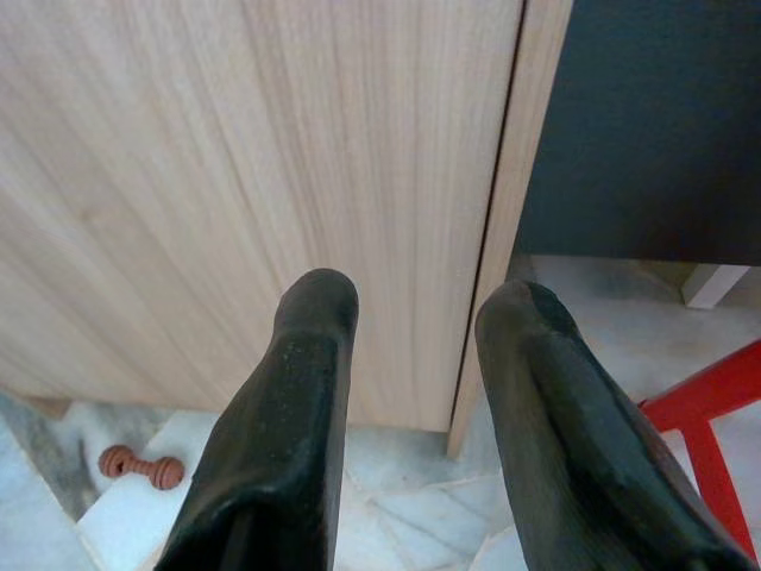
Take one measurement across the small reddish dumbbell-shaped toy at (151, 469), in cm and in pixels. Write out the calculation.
True span ≈ 11.0 cm
Opposite edges: (100, 457), (183, 477)
Span in the image = √((183 - 100)² + (477 - 457)²) = 85 px
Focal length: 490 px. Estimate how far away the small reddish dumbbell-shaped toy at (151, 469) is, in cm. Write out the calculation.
Distance from the camera = focal length × true span / span in the image = 490 × 11.0 / 85 = 63.4 cm
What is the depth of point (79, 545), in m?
0.579
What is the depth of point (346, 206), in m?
0.264
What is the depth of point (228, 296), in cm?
35.5
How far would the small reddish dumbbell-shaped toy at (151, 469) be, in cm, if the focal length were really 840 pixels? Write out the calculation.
Distance from the camera = focal length × true span / span in the image = 840 × 11.0 / 85 = 108.7 cm
